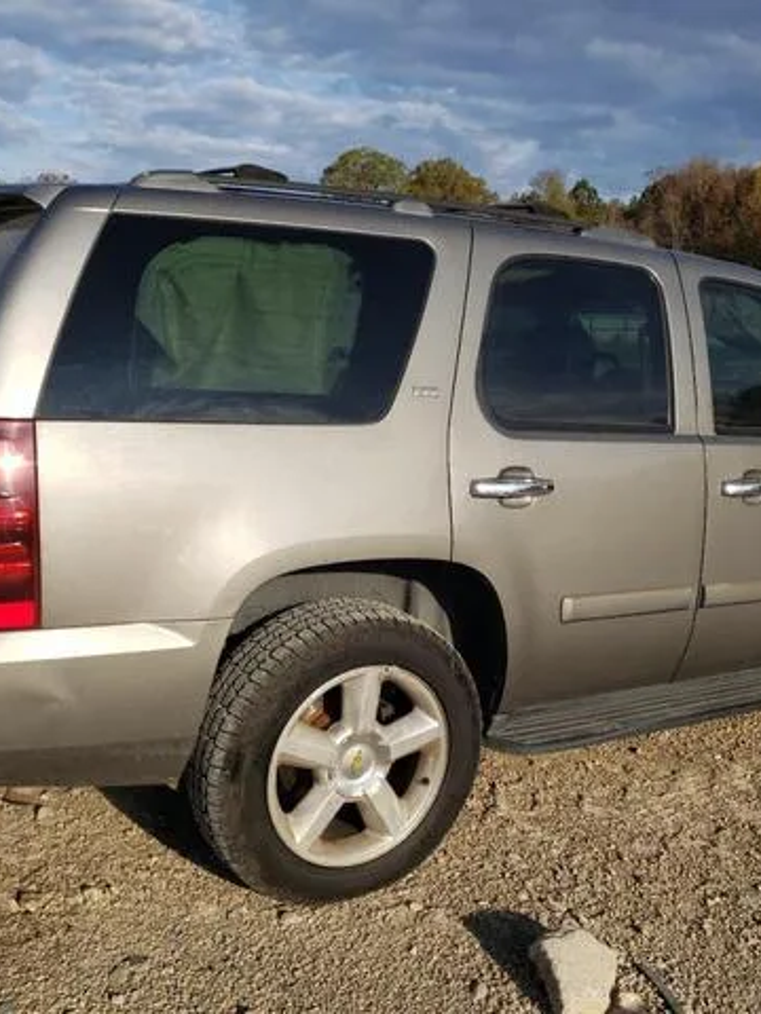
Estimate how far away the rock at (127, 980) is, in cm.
263.3
